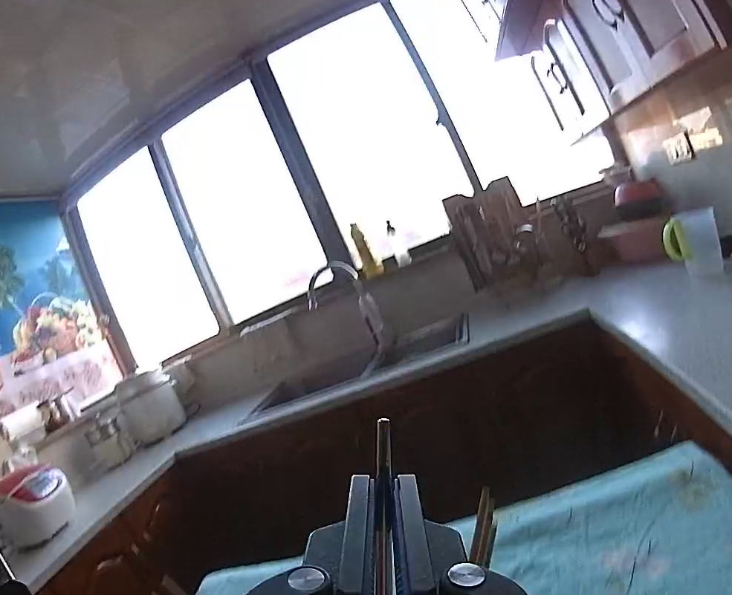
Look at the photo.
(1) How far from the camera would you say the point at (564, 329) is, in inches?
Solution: Approximately 44.4 in.
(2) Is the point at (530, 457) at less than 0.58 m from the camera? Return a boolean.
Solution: false
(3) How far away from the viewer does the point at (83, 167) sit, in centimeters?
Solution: Somewhere near 214.7 cm.
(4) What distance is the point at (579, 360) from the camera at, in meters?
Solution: Somewhere near 1.127 m.
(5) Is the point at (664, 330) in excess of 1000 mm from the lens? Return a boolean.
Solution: false
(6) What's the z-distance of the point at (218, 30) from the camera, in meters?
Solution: 1.654 m or so.
